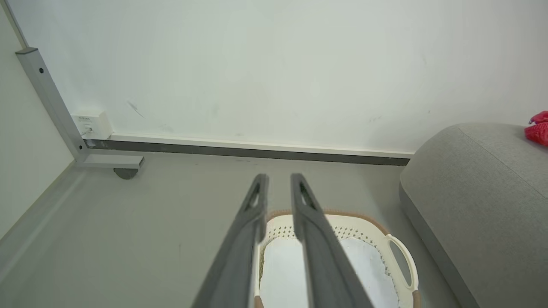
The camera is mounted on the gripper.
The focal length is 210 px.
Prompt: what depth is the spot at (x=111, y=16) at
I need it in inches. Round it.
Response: Looks like 20 in.

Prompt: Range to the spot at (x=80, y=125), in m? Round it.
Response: Depth: 0.66 m.

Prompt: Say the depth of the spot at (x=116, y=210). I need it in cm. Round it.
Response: Somewhere near 59 cm.

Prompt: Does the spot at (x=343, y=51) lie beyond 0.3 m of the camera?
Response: Yes.

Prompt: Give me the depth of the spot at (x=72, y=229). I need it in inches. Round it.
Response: 21 in.

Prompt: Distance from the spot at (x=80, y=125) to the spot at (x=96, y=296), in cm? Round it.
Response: My estimate is 53 cm.

